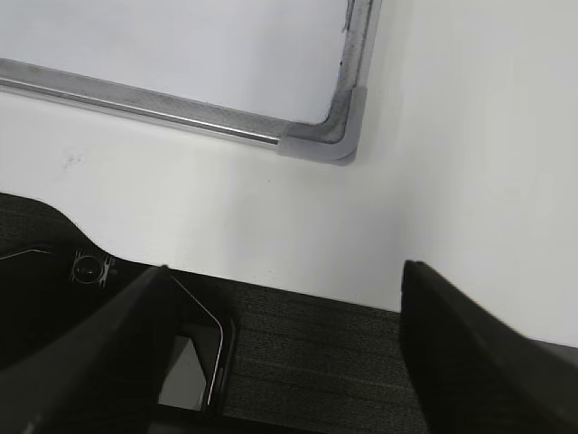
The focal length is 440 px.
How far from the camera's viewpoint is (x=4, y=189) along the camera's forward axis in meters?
0.256

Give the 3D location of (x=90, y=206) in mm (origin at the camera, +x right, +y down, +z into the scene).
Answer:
(-116, 3, 258)

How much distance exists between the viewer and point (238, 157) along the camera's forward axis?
0.265m

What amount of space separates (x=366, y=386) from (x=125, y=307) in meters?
0.995

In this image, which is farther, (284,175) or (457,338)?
(284,175)

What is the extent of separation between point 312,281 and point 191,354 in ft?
2.236

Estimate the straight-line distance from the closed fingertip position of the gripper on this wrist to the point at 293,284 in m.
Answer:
0.142

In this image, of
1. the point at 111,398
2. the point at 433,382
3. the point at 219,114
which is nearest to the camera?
the point at 111,398

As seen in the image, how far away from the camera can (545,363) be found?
75mm

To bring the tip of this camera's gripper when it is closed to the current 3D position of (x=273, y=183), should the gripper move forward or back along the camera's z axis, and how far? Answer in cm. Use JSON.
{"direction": "forward", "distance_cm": 14.4}

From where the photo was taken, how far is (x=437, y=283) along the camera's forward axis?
0.343 ft

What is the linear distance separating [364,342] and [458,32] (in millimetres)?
827

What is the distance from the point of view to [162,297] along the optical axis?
0.350ft

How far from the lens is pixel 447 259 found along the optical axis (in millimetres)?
267

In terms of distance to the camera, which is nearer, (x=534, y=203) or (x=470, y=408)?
(x=470, y=408)

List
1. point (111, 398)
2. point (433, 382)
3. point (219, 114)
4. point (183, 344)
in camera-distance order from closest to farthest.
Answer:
point (111, 398)
point (433, 382)
point (219, 114)
point (183, 344)

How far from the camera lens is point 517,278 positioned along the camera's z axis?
0.880ft

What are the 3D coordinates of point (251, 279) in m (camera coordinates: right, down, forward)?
(-0.023, 0.046, 0.260)

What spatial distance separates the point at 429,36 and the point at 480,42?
33 mm

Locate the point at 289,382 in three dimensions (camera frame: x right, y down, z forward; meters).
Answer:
(-0.004, 0.400, 0.977)

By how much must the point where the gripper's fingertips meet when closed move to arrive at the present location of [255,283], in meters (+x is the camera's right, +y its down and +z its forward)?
(-0.020, 0.023, 0.139)

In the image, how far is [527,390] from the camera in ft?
0.218

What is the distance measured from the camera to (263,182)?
26.5cm

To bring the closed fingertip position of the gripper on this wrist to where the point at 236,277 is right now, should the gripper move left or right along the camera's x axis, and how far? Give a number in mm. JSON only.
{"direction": "left", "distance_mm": 31}

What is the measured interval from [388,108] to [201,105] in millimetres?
113

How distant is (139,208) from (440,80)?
0.198 m

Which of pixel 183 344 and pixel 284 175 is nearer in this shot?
pixel 284 175
